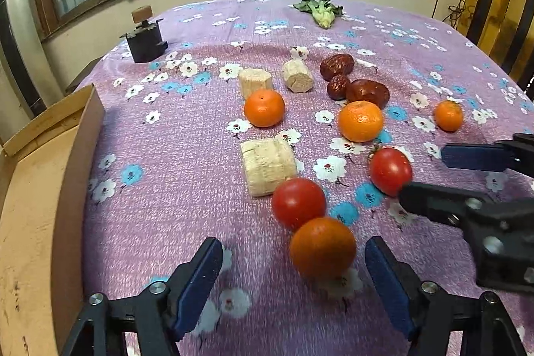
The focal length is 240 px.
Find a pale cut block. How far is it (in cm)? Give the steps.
Location: (269, 164)
Opposite edges: (244, 170), (295, 161)
Apparent size = sqrt((295 - 244)**2 + (170 - 161)**2) = 52 px
Real size ~ 3.0 cm
Distance = focal length * real size / apparent size = 240 * 3.0 / 52 = 13.8 cm
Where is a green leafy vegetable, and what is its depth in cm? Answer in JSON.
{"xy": [322, 10], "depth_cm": 36.2}
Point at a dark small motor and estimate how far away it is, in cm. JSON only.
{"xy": [147, 45], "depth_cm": 26.7}
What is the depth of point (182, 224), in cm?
13.9
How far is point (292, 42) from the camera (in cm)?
30.5
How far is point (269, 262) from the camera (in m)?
0.127
